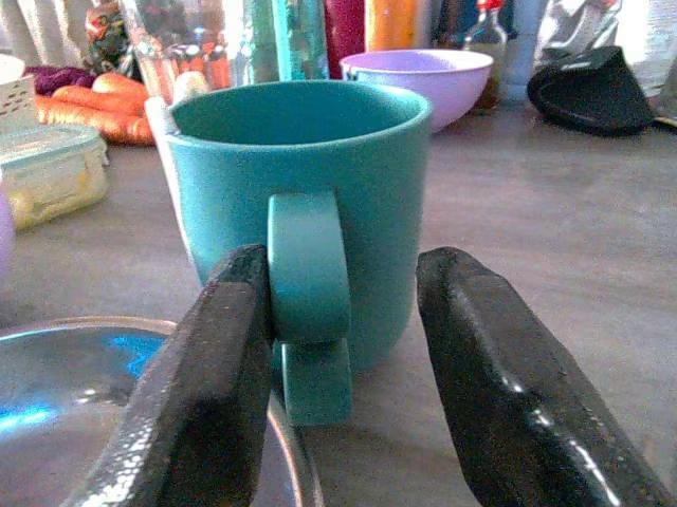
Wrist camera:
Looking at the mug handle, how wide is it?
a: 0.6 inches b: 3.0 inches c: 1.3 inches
a: 0.6 inches

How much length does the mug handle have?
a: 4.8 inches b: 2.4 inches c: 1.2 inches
b: 2.4 inches

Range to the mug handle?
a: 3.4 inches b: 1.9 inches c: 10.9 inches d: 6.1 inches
a: 3.4 inches

